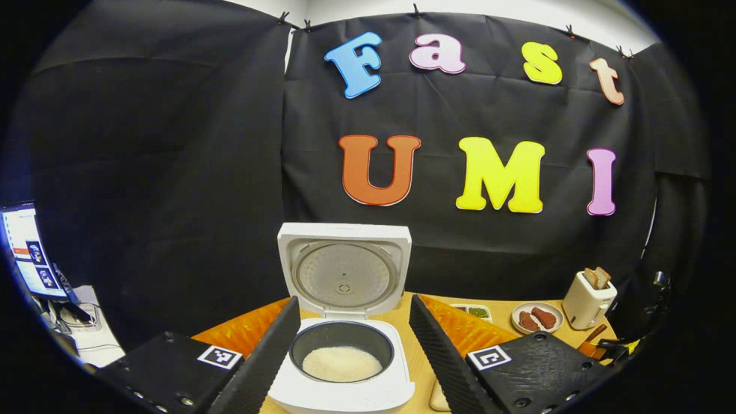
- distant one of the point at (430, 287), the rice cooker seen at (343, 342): point at (430, 287)
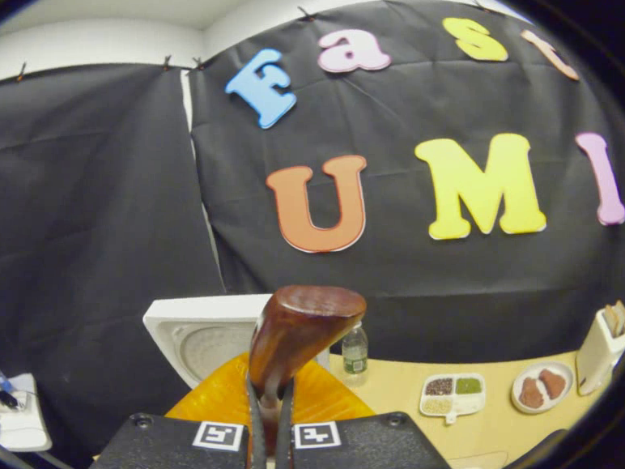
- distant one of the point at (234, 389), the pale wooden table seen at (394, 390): pale wooden table seen at (394, 390)
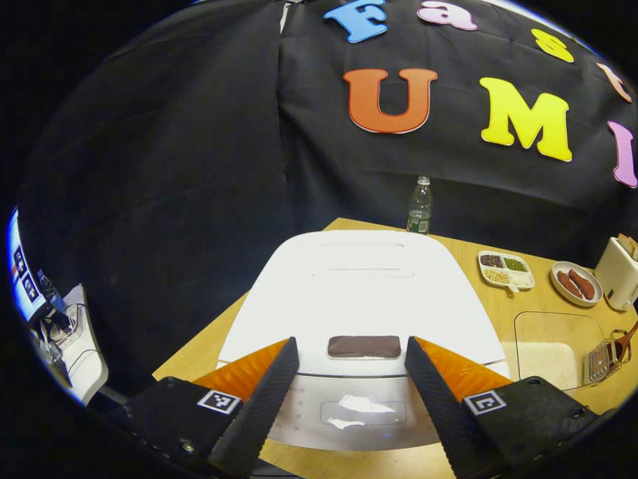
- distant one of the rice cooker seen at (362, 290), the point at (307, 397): rice cooker seen at (362, 290)
